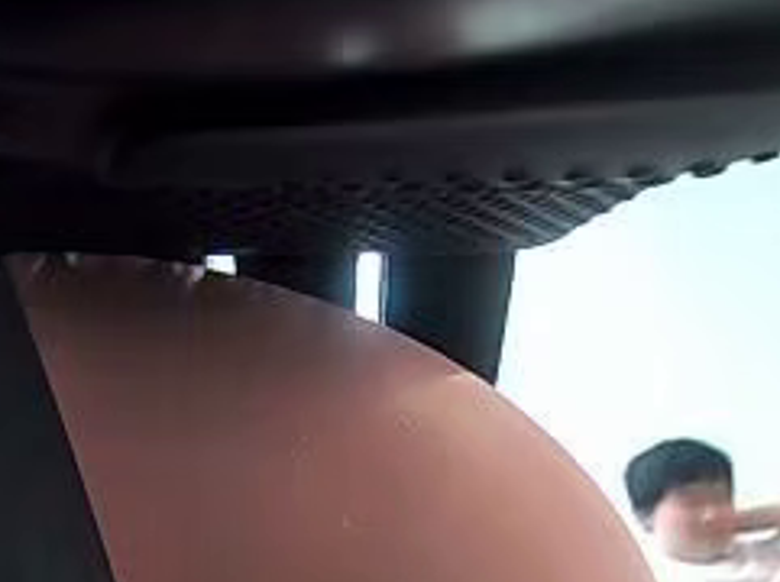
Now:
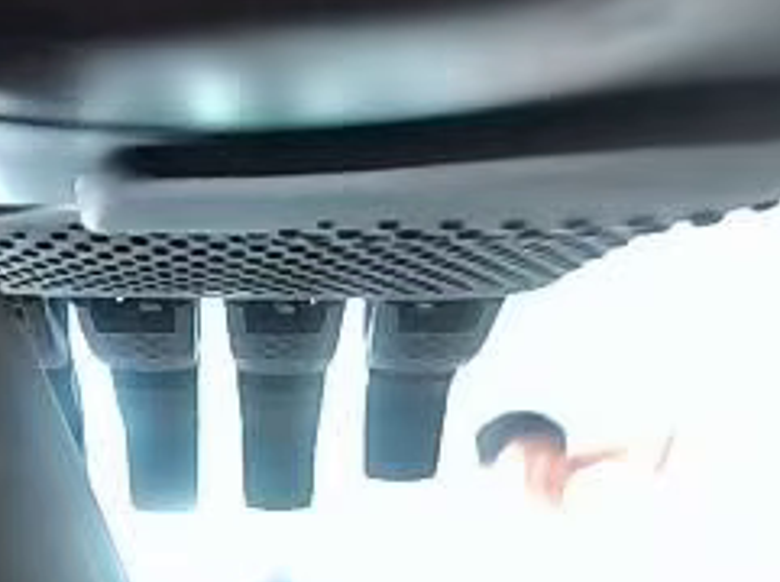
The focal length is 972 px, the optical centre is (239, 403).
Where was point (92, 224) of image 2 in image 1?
moved
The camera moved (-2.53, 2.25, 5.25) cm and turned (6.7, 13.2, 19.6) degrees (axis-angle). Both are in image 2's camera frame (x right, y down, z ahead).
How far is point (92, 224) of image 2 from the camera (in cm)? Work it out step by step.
Match in image 1: it moved, so can't triangulate
Depth ≈ 7.5 cm
